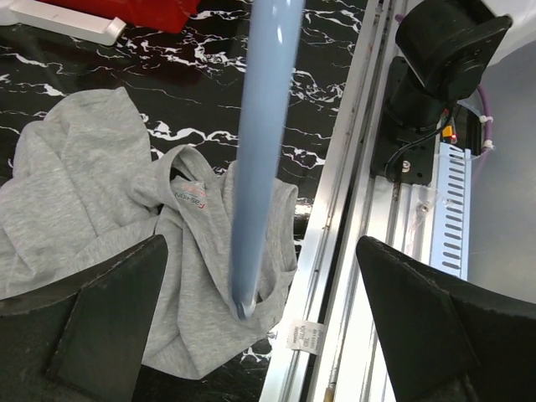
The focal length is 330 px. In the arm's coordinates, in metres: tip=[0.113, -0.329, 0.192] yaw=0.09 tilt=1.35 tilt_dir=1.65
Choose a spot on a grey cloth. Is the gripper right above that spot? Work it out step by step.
Grey cloth: pixel (80, 200)
Going straight down, the gripper lands at: (257, 302)
Offset right in the image ≈ -0.175 m
Offset up in the image ≈ 0.096 m
Image right, in the arm's axes = (cos(yaw), sin(yaw)) = (cos(0.09), sin(0.09)) = (0.996, 0.090)
Image up, in the arm's axes = (-sin(yaw), cos(yaw)) = (-0.090, 0.996)
Move = offset right × image right + offset up × image up = -0.175 × (0.996, 0.090) + 0.096 × (-0.090, 0.996) = (-0.183, 0.080) m
Target = tip + move = (0.113, -0.329) + (-0.183, 0.080) = (-0.070, -0.249) m
Length of the move = √((-0.183)² + 0.080²) = 0.200 m
Lined up (within 0.02 m)? 0.200 ≥ 0.02, so no
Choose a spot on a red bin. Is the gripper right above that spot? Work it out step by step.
Red bin: pixel (166, 16)
Going straight down, the gripper lands at: (257, 302)
Offset right in the image ≈ -0.136 m
Offset up in the image ≈ 0.376 m
Image right, in the arm's axes = (cos(yaw), sin(yaw)) = (cos(0.09), sin(0.09)) = (0.996, 0.090)
Image up, in the arm's axes = (-sin(yaw), cos(yaw)) = (-0.090, 0.996)
Move = offset right × image right + offset up × image up = -0.136 × (0.996, 0.090) + 0.376 × (-0.090, 0.996) = (-0.169, 0.362) m
Target = tip + move = (0.113, -0.329) + (-0.169, 0.362) = (-0.056, 0.033) m
Length of the move = √((-0.169)² + 0.362²) = 0.400 m
Lined up (within 0.02 m)? 0.400 ≥ 0.02, so no
